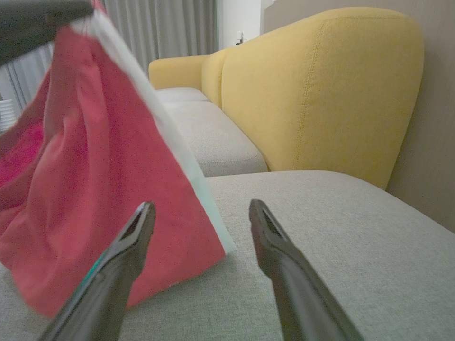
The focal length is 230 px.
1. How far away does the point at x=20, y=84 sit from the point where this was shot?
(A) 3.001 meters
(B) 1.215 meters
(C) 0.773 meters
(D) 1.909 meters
A
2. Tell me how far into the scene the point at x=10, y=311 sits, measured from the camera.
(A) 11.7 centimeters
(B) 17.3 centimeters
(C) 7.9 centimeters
B
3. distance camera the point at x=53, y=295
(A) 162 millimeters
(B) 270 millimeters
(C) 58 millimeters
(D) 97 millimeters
A
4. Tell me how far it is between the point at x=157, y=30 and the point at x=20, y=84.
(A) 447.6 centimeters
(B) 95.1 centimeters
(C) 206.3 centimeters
C
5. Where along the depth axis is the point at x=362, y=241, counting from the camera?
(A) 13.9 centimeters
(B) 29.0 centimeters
B
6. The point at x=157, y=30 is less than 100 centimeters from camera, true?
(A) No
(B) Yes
A
